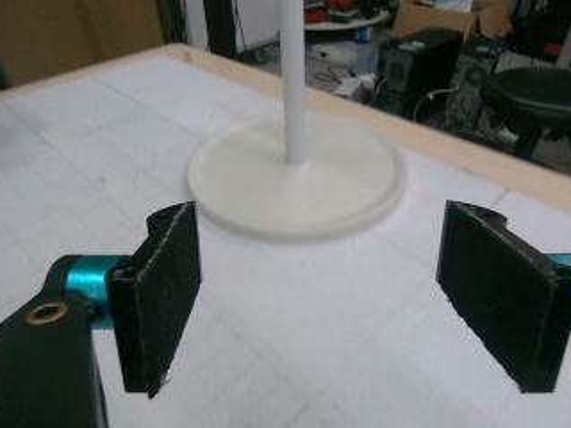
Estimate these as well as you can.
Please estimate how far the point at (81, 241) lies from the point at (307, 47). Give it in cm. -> 285.2 cm.
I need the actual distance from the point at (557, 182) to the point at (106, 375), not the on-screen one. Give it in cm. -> 39.4 cm.
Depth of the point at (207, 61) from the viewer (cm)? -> 68.5 cm.
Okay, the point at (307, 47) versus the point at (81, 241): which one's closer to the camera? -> The point at (81, 241).
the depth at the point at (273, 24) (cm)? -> 255.1 cm.
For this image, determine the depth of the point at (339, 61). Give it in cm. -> 262.8 cm.
